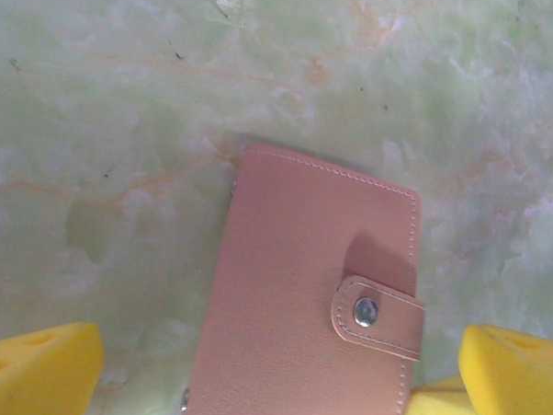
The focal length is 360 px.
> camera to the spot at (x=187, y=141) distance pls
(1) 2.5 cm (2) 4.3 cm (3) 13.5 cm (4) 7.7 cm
3
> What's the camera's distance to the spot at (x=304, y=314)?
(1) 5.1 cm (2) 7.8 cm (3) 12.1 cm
3
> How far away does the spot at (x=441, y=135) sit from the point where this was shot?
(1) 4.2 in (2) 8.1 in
2
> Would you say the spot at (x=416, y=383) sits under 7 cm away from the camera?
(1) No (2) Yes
1
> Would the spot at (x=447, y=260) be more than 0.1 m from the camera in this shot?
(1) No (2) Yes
2
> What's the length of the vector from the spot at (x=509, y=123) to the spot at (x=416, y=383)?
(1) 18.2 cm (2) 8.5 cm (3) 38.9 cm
1
